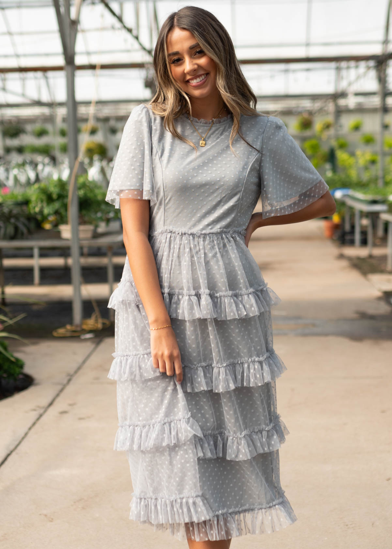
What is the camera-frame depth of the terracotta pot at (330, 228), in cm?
1089.1
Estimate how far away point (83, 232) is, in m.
5.219
